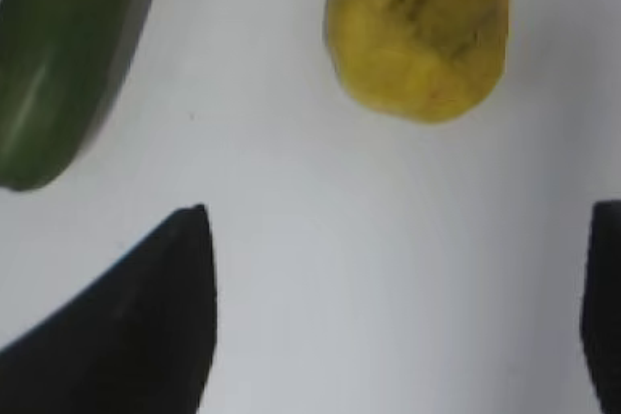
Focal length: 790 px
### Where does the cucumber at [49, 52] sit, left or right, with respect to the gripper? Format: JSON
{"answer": "left"}

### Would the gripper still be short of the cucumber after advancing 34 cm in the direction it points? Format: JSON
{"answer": false}

